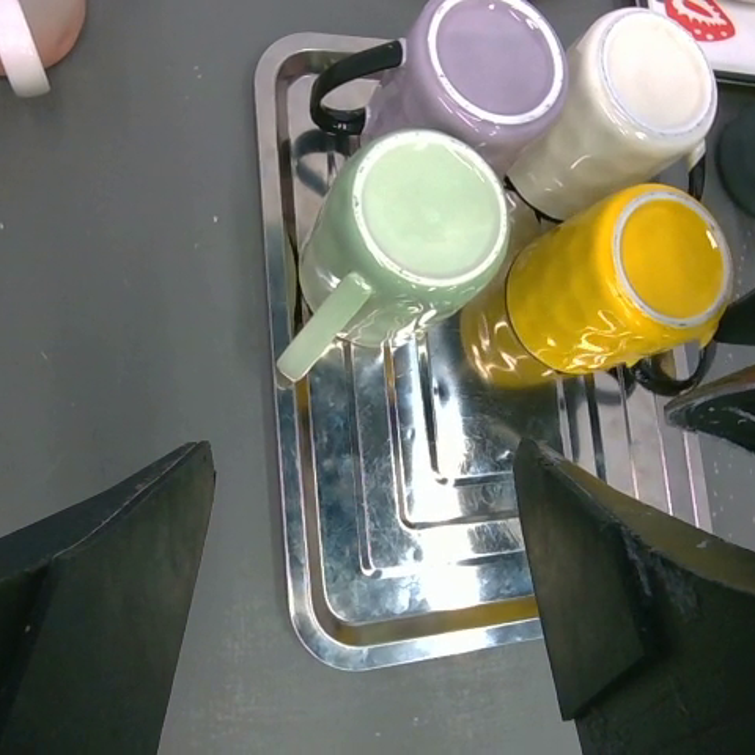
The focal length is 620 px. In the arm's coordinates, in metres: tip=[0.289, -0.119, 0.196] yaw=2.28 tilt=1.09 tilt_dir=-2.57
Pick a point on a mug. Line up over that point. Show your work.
Mug: pixel (477, 71)
Going straight down, the gripper lands at: (273, 483)
Offset right in the image ≈ 0.077 m
Offset up in the image ≈ 0.185 m
Image right, in the arm's axes = (cos(yaw), sin(yaw)) = (cos(2.28), sin(2.28)) = (-0.651, 0.759)
Image up, in the arm's axes = (-sin(yaw), cos(yaw)) = (-0.759, -0.651)
Move = offset right × image right + offset up × image up = 0.077 × (-0.651, 0.759) + 0.185 × (-0.759, -0.651) = (-0.191, -0.062) m
Target = tip + move = (0.289, -0.119) + (-0.191, -0.062) = (0.098, -0.181) m
Length of the move = √((-0.191)² + (-0.062)²) = 0.201 m
Lined up before moving (within 0.02 m)? 0.201 ≥ 0.02, so no
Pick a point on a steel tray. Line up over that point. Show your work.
Steel tray: pixel (406, 565)
Going straight down, the gripper lands at: (273, 483)
Offset right in the image ≈ 0.074 m
Offset up in the image ≈ -0.043 m
Image right, in the arm's axes = (cos(yaw), sin(yaw)) = (cos(2.28), sin(2.28)) = (-0.651, 0.759)
Image up, in the arm's axes = (-sin(yaw), cos(yaw)) = (-0.759, -0.651)
Move = offset right × image right + offset up × image up = 0.074 × (-0.651, 0.759) + (-0.043) × (-0.759, -0.651) = (-0.016, 0.084) m
Target = tip + move = (0.289, -0.119) + (-0.016, 0.084) = (0.273, -0.035) m
Length of the move = √((-0.016)² + 0.084²) = 0.086 m
Lined up before moving (within 0.02 m)? 0.086 ≥ 0.02, so no
